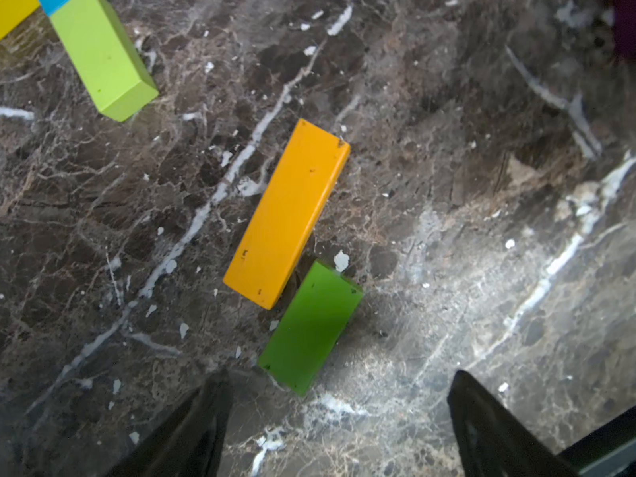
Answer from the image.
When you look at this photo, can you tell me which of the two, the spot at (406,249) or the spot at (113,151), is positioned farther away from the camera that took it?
spot at (113,151)
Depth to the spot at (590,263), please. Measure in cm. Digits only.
13.0
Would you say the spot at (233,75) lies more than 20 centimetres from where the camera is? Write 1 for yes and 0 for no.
0
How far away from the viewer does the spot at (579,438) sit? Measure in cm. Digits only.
13.3
